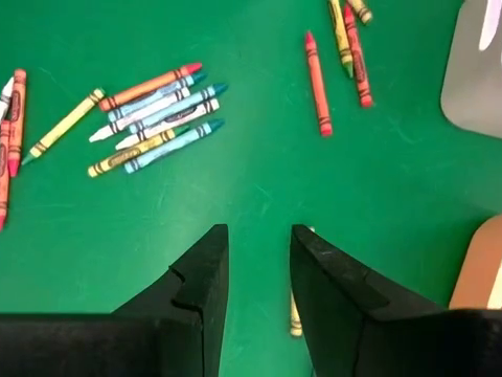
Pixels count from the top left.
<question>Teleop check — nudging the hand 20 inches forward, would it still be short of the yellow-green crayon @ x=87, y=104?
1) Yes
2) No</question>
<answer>2)</answer>
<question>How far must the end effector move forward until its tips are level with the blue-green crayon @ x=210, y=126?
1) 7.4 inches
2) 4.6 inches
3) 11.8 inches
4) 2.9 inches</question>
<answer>1)</answer>
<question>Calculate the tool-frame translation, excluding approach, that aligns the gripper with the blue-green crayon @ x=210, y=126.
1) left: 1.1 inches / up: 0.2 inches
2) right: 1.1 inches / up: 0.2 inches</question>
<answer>1)</answer>
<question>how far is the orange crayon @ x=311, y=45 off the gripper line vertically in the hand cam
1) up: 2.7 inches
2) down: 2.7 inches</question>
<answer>1)</answer>
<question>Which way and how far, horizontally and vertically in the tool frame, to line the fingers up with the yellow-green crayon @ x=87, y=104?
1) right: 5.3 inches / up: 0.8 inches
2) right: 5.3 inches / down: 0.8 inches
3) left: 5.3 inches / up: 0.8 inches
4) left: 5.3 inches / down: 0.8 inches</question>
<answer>3)</answer>
